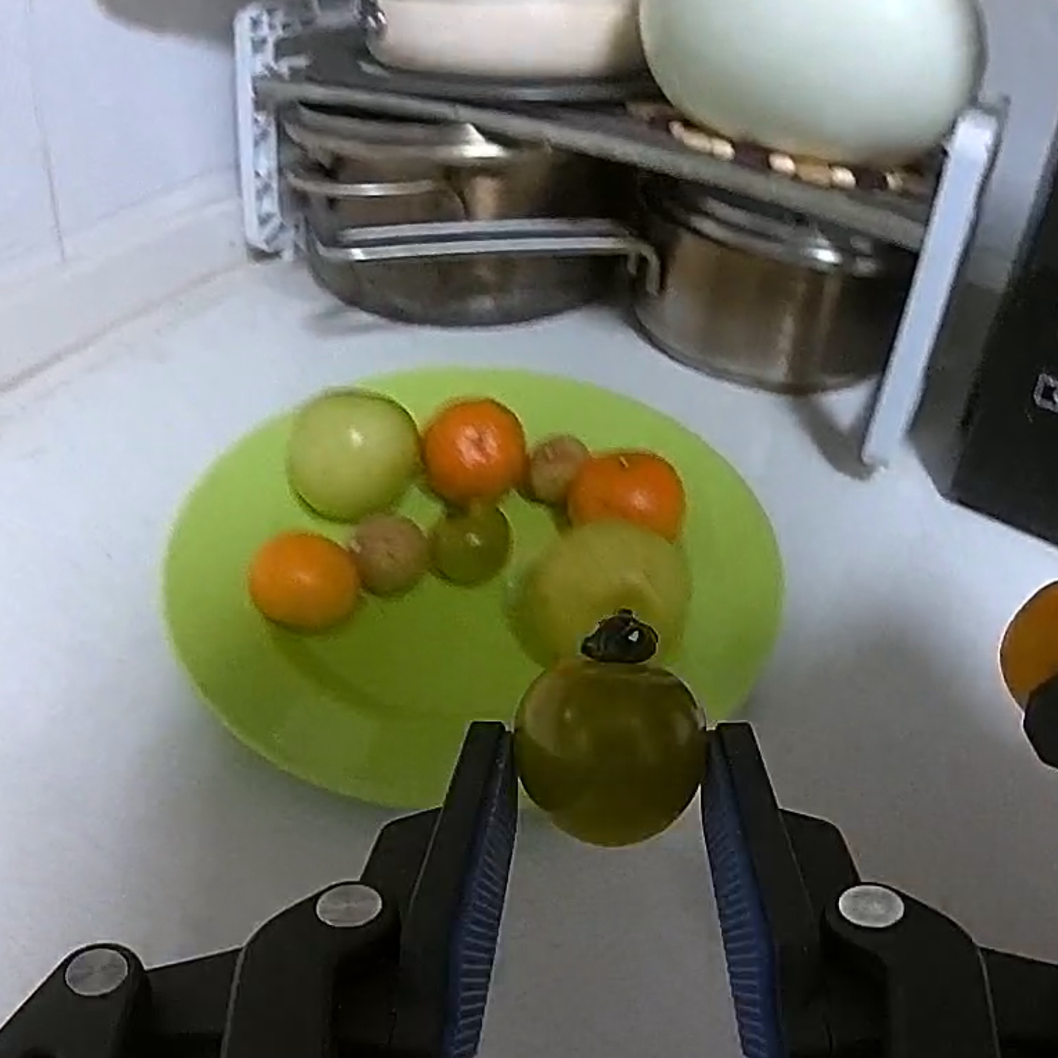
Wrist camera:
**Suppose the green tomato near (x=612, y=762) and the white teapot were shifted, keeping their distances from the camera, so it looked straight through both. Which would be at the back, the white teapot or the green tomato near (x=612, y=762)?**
The white teapot.

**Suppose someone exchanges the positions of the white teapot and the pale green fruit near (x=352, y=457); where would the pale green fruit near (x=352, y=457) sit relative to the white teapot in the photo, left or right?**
Right.

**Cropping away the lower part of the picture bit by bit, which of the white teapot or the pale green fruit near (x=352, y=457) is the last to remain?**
The white teapot.

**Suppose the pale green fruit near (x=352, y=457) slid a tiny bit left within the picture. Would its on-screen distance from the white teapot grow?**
Yes.

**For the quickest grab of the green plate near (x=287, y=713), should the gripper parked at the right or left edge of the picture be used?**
Left.

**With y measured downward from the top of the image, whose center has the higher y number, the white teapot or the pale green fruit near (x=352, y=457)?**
The pale green fruit.

